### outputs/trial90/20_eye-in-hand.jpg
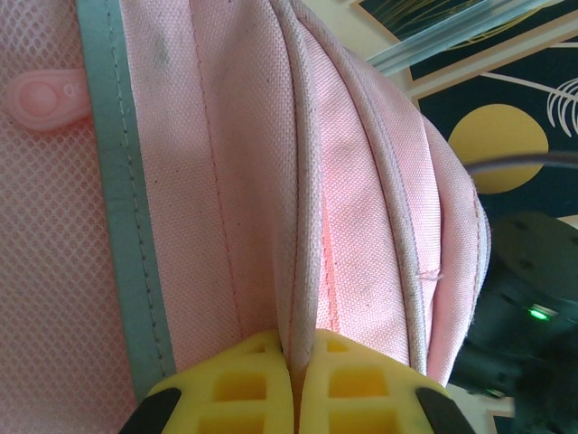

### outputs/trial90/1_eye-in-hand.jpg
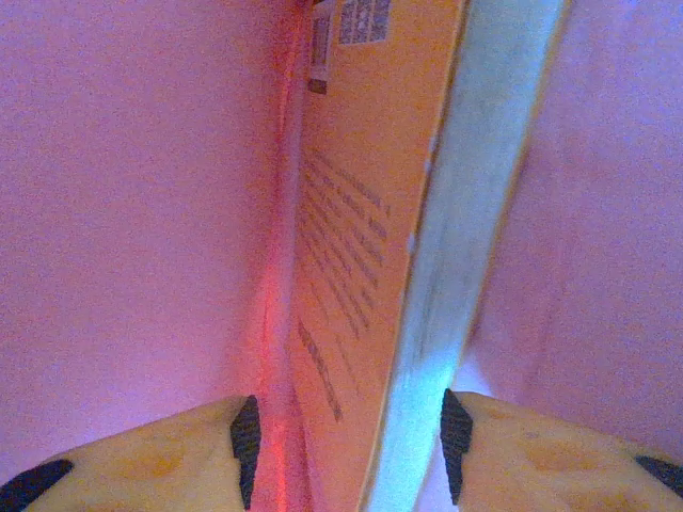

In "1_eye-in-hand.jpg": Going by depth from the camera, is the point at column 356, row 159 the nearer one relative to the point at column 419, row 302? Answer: no
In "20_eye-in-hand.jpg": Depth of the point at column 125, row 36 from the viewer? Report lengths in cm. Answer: Its depth is about 9 centimeters.
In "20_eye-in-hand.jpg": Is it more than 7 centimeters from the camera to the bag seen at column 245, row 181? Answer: yes
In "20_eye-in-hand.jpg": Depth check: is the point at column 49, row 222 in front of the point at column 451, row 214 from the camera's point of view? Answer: yes
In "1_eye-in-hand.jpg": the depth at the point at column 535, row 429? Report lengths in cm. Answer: Depth: 7 centimeters.
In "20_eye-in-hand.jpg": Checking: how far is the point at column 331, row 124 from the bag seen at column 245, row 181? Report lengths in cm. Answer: Roughly 4 centimeters.
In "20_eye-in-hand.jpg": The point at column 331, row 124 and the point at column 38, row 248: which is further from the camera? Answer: Farther: the point at column 331, row 124
